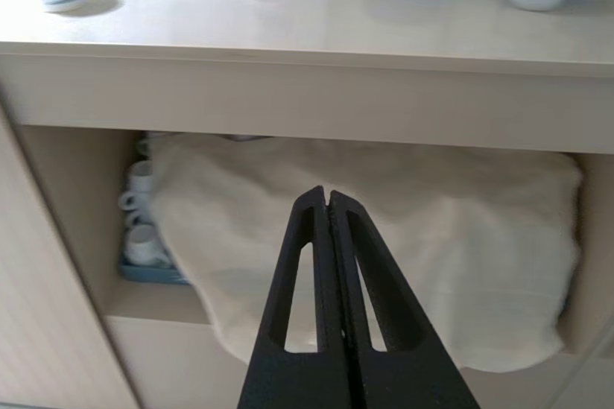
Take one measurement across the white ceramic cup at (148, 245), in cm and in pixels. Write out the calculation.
Actual size ≈ 7.5 cm
Opposite edges: (148, 225), (148, 266)
Size in pixels = 266 − 225 = 41 px
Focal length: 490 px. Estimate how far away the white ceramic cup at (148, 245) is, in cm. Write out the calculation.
Distance = focal length × actual size ÷ size in pixels = 490 × 7.5 ÷ 41 = 89.6 cm
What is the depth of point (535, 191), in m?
0.77
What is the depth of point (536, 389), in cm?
86.0
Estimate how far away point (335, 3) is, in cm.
58.2
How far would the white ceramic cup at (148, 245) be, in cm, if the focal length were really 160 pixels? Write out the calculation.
Distance = focal length × actual size ÷ size in pixels = 160 × 7.5 ÷ 41 = 29.3 cm
